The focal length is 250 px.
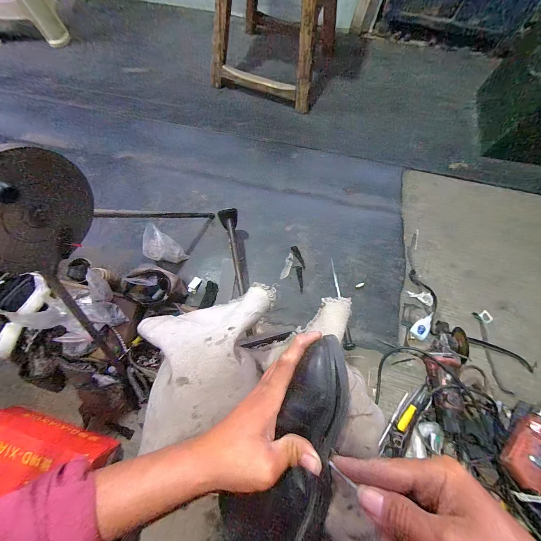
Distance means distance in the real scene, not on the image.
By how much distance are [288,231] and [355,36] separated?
2.632 feet

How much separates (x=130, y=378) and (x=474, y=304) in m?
0.99

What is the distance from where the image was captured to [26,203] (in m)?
0.31

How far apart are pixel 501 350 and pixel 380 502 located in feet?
2.58

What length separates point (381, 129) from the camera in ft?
3.34

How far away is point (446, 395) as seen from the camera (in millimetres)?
637

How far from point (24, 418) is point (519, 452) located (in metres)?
1.11

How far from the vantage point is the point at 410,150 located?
1.05 metres

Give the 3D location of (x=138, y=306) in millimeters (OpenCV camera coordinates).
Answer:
(-336, 90, 626)

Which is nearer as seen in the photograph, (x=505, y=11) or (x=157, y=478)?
(x=157, y=478)

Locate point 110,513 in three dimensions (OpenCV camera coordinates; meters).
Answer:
(-0.129, 0.195, 0.199)

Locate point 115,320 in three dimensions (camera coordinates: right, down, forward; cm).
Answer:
(-38.1, 12.1, 60.2)

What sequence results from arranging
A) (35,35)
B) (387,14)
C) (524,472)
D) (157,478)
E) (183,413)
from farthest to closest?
(387,14) → (35,35) → (524,472) → (183,413) → (157,478)

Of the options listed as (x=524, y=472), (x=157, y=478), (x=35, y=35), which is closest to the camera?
(x=157, y=478)

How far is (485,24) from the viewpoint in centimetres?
84.1

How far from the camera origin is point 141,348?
62.2cm

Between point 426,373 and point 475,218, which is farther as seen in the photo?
point 475,218

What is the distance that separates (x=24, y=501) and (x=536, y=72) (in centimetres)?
149.2

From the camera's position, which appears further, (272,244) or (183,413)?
(272,244)

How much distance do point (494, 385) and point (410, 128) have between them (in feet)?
3.06

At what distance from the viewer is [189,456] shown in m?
0.23

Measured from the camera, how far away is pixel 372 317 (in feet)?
2.45

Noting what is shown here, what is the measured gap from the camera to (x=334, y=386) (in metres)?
0.23
